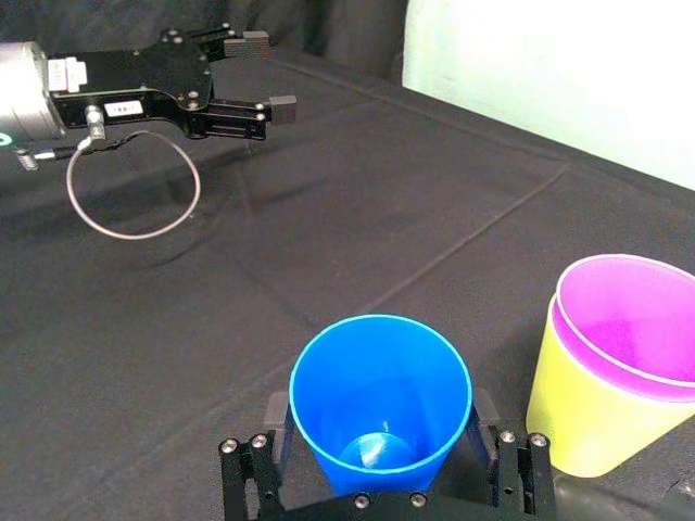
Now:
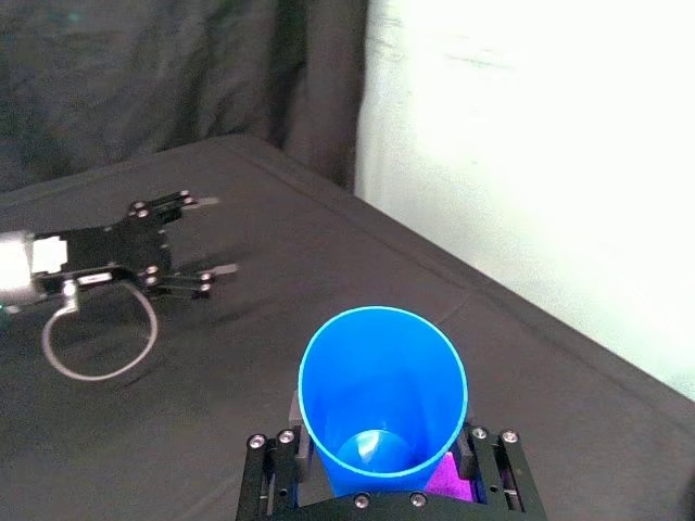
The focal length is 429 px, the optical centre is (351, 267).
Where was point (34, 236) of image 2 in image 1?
[47, 56]
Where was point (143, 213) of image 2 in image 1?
[179, 39]
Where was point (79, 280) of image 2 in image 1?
[105, 108]
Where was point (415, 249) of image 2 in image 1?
[488, 130]
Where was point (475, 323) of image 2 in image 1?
[575, 194]
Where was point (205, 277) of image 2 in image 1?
[260, 107]
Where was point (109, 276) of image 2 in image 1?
[140, 107]
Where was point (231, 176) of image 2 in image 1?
[268, 79]
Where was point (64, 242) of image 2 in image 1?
[82, 63]
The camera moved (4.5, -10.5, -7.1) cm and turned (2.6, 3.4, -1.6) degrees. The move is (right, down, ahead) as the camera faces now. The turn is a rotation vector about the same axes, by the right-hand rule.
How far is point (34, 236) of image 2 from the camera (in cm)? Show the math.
Match in image 1: (47, 56)
Lens distortion: small
Corrected for the turn = (47, 56) rotated by (-2.6, -3.4, 1.6) degrees = (20, 62)
Parallax in y = 62 − 236 = -174 px
Pixels from centre = 62 − 267 = -205 px
Depth = (focal length × move down − pixels from centre × move ahead) / parallax = (429 × (-10.5) − (-205) × (-7.1)) / (-174) = (-4504.5 − 1455.5) / (-174) = -5960 / (-174) = 34.3 cm
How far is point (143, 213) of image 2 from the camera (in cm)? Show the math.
Match in image 1: (179, 39)
Lens distortion: small
Corrected for the turn = (179, 39) rotated by (-2.6, -3.4, 1.6) degrees = (159, 53)
Parallax in y = 53 − 213 = -160 px
Pixels from centre = 53 − 267 = -214 px
Depth = (focal length × move down − pixels from centre × move ahead) / parallax = (429 × (-10.5) − (-214) × (-7.1)) / (-160) = (-4504.5 − 1519.4) / (-160) = -6023.9 / (-160) = 37.6 cm
